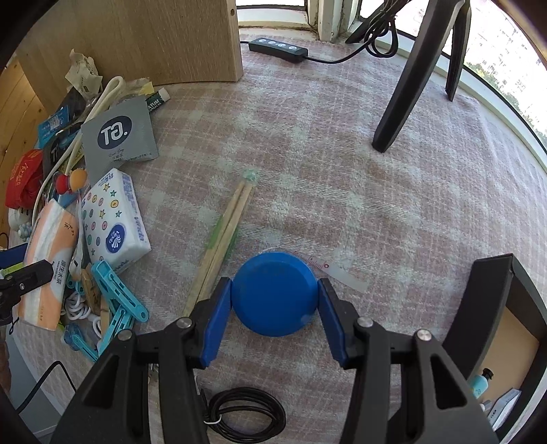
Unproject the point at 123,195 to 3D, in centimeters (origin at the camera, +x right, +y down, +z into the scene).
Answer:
(-11.4, -2.4, 12.8)

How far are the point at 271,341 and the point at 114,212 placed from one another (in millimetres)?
141

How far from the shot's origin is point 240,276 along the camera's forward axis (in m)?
0.11

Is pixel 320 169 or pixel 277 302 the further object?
pixel 320 169

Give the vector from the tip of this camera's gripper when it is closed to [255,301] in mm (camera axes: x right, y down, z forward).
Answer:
(-11, 2, -23)

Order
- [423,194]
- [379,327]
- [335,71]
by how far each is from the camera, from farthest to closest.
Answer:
[335,71]
[423,194]
[379,327]

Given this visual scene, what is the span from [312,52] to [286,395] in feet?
1.04

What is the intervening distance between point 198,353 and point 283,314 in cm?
5.4

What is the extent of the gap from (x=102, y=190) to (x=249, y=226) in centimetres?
12.3

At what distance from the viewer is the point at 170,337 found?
0.205 ft

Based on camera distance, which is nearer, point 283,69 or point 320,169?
point 320,169

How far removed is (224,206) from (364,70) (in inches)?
7.82

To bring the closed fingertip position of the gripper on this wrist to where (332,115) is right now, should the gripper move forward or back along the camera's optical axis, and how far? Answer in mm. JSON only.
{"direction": "forward", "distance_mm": 21}

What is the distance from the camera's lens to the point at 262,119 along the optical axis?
0.15 m

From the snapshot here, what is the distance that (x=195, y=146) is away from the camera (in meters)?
0.15

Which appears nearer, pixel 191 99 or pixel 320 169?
pixel 320 169

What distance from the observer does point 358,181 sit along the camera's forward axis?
5.43 inches

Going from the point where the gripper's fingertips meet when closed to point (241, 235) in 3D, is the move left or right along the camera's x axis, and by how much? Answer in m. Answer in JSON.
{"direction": "left", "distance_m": 0.022}

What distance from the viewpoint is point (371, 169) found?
13.8 centimetres

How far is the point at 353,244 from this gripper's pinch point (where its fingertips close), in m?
0.06

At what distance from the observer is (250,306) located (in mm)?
106

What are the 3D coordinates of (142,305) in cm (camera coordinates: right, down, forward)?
(-9.9, 5.9, 12.7)

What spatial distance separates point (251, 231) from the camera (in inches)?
5.34

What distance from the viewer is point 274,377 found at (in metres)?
0.12

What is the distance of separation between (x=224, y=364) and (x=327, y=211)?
0.417 ft

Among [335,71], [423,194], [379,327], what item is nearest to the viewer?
[379,327]

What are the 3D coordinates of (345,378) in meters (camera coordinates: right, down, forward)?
(0.049, 0.105, 0.112)
